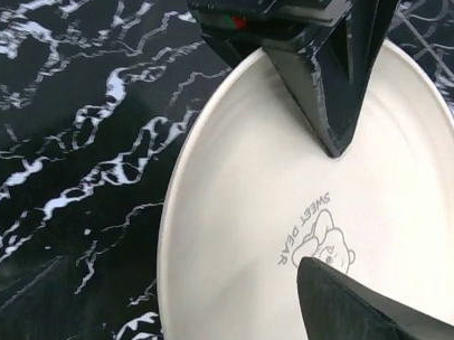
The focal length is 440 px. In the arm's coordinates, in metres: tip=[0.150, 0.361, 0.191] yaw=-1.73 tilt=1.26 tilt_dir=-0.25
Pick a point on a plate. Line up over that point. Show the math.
Plate: at (258, 200)
Spot straight below the gripper: (181, 272)
Error right in the image ≈ 0.037 m
Error up in the image ≈ 0.036 m
Image right, in the arm's axes = (cos(yaw), sin(yaw)) = (cos(-1.73), sin(-1.73)) = (-0.159, -0.987)
Image up, in the arm's axes = (-sin(yaw), cos(yaw)) = (0.987, -0.159)
Move = error right × image right + error up × image up = 0.037 × (-0.159, -0.987) + 0.036 × (0.987, -0.159) = (0.030, -0.042) m
Goal = tip + move = (0.150, 0.361) + (0.030, -0.042) = (0.180, 0.319) m
Distance to move = √(0.030² + (-0.042)²) = 0.052 m
Already lined up (within 0.02 m)? 0.052 ≥ 0.02, so no
